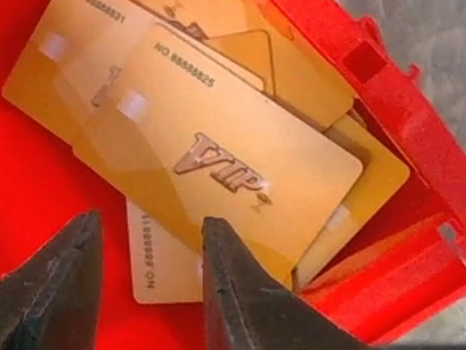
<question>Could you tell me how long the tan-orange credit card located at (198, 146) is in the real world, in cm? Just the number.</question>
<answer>9</answer>
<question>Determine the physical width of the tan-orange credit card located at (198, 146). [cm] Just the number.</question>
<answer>5</answer>
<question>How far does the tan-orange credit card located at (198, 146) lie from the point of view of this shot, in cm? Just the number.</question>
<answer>23</answer>
